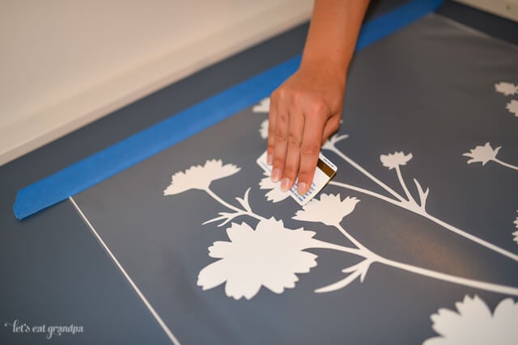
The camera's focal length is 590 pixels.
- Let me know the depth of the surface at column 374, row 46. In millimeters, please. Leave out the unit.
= 819
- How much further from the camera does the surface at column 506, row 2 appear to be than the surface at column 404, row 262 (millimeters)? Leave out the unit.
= 217
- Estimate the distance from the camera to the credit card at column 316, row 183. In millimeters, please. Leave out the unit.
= 642
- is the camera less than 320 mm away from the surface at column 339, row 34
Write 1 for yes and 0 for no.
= 0
